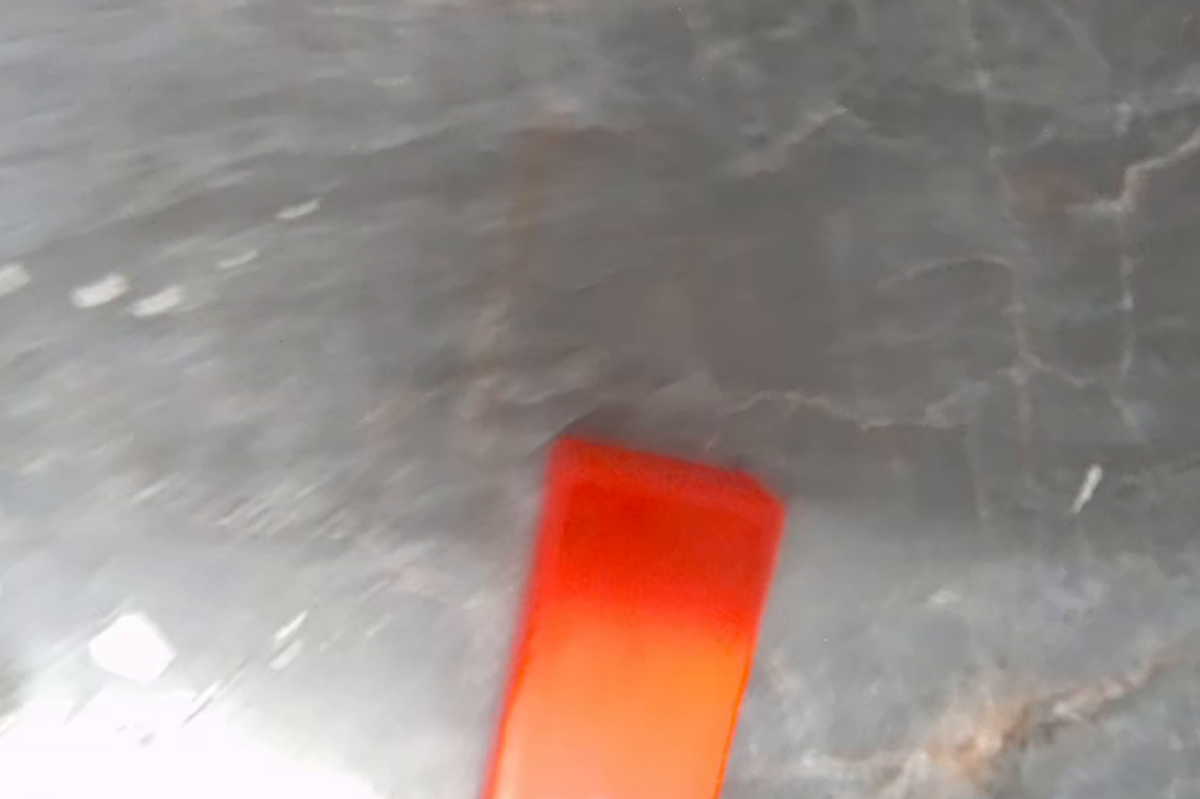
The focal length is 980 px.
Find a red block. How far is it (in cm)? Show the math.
Location: (654, 561)
Opposite edges: (510, 679), (733, 722)
Size in pixels = √((733 − 510)² + (722 − 679)²) = 227 px
Actual size ≈ 2.9 cm
Distance = focal length × actual size / size in pixels = 980 × 2.9 / 227 = 12.5 cm
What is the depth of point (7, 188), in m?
0.130
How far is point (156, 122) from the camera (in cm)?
12.9
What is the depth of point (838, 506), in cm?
13.7
